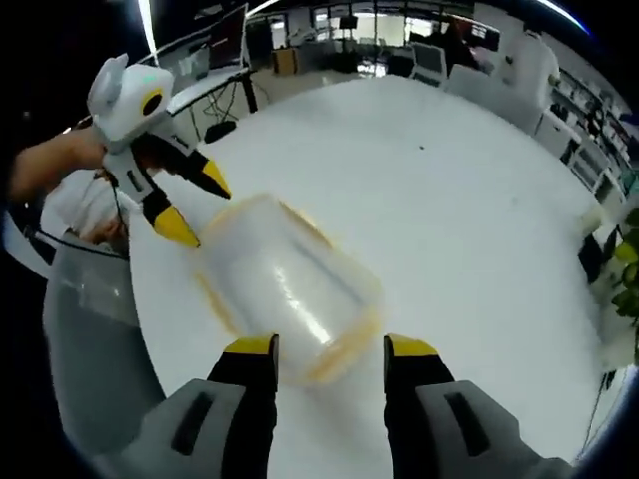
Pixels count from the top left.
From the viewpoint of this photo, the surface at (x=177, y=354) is 19.4 cm away.
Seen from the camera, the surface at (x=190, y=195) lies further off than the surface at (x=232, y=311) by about 13.7 cm.
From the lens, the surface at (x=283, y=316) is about 21.4 cm away.
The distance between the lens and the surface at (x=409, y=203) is 28.0 cm.
